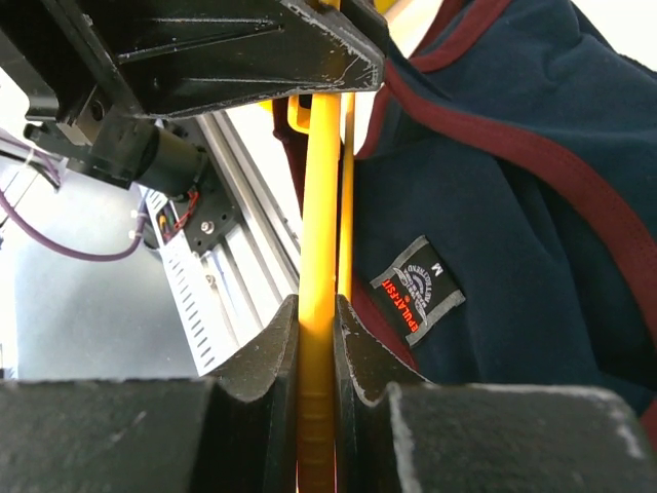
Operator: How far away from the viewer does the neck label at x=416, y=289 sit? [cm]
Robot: roughly 19.6 cm
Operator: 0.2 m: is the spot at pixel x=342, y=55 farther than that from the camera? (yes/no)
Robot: no
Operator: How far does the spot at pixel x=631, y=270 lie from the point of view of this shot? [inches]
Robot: roughly 6.8 in
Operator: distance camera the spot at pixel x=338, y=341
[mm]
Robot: roughly 102 mm
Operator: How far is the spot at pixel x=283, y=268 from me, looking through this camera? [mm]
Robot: roughly 357 mm
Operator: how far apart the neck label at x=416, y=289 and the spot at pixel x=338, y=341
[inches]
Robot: roughly 4.0 in
